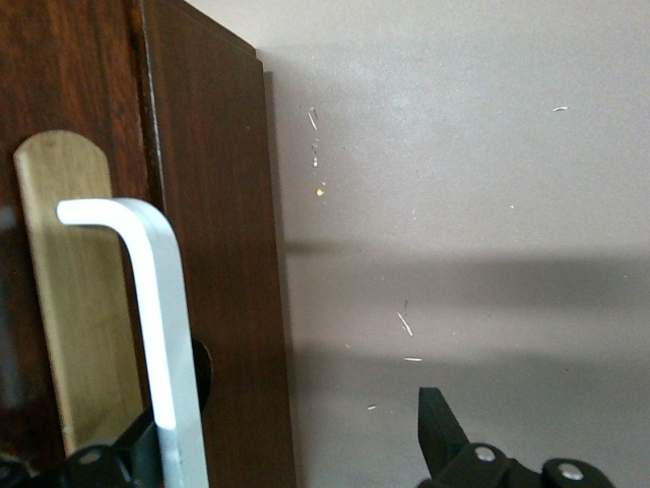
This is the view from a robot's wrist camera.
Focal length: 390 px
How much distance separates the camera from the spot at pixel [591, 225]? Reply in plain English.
21.0 cm or so.
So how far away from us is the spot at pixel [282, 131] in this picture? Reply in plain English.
That's 25.5 cm.
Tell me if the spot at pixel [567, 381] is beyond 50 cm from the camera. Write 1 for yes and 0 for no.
0
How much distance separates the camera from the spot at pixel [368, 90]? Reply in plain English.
I'd estimate 23.4 cm.
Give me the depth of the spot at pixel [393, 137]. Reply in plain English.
About 23.4 cm.
